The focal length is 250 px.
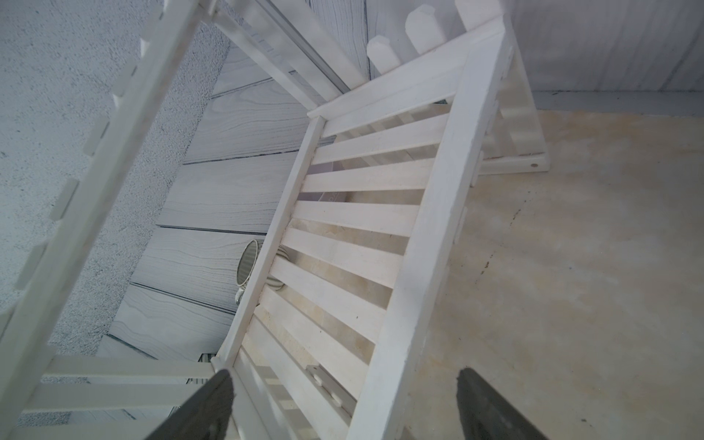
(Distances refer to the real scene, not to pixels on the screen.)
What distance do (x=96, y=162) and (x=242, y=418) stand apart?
190mm

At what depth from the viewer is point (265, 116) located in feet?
1.598

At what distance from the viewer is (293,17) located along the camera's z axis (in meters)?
0.180

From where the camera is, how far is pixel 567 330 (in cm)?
18.3

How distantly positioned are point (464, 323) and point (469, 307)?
0.016m

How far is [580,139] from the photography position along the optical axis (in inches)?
8.61

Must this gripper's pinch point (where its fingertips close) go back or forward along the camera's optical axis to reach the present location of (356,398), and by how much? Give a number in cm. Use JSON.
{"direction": "forward", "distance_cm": 4.9}

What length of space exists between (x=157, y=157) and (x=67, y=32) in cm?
19.0

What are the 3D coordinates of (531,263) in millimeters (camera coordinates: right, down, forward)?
(160, 25, 213)

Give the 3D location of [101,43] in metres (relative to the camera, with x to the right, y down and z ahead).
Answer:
(-0.401, -0.288, 0.402)

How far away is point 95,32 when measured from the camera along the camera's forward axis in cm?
39.6

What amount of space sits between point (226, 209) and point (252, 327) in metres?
0.350

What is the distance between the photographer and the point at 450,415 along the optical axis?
0.218 metres

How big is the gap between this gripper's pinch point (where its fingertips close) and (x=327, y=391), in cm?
8.6

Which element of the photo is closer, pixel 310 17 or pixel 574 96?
pixel 310 17

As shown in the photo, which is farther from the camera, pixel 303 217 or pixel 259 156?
pixel 259 156

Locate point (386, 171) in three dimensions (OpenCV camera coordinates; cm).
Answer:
(2.8, -4.0, 17.3)

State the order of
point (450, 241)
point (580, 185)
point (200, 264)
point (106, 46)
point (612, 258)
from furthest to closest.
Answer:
point (200, 264)
point (106, 46)
point (580, 185)
point (612, 258)
point (450, 241)

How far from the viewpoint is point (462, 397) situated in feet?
0.291

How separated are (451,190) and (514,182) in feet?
0.560

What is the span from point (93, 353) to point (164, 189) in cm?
38.8

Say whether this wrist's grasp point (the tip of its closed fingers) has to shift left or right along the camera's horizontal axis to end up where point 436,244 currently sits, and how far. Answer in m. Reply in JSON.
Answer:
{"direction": "right", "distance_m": 0.044}

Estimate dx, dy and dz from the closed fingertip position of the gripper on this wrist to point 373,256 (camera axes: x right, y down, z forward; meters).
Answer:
(0.017, -0.036, 0.067)

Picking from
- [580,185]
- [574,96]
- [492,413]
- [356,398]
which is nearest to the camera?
[492,413]

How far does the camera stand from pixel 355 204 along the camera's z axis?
0.618ft

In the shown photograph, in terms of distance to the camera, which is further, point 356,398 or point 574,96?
point 574,96

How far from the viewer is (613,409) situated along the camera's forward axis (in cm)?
15.6
